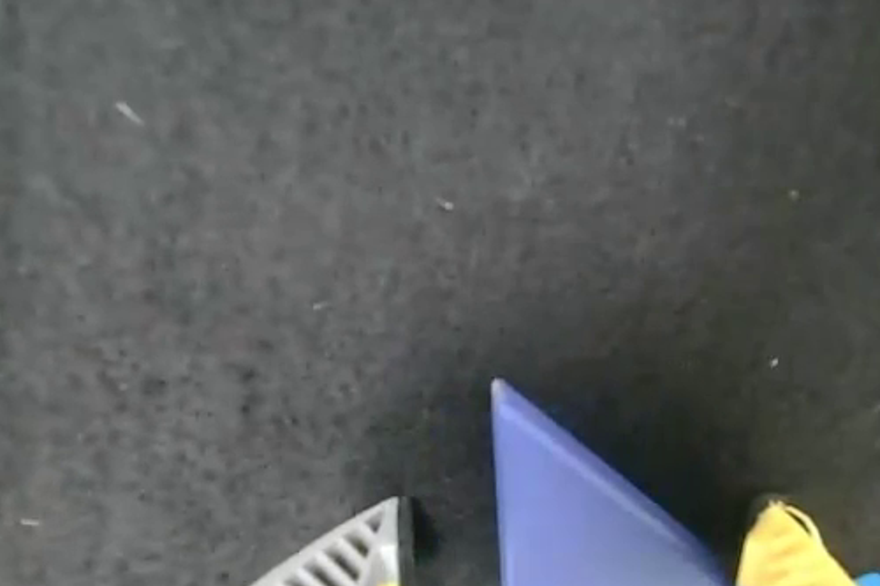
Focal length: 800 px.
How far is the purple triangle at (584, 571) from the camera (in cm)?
11.6
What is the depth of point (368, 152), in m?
0.093
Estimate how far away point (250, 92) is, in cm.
9.0
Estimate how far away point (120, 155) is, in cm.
9.3
